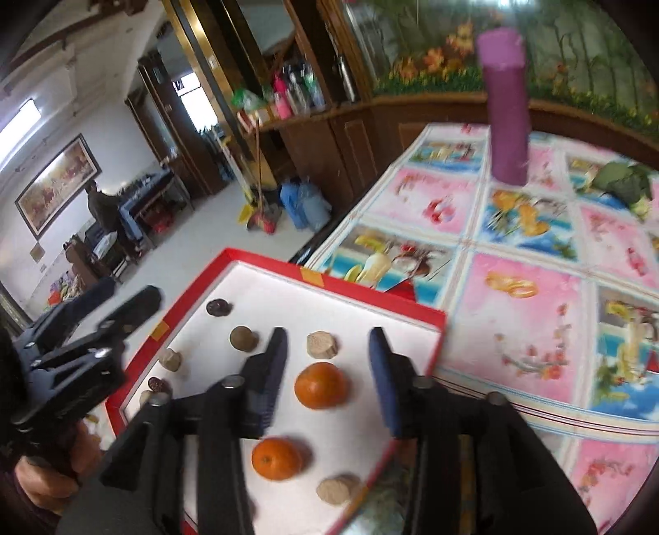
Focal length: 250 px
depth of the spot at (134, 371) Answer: 0.21m.
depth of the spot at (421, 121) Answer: 1.03m.
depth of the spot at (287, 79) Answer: 1.34m.
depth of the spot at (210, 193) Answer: 3.32m.
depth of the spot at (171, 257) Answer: 2.39m.
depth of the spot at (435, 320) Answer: 0.17m.
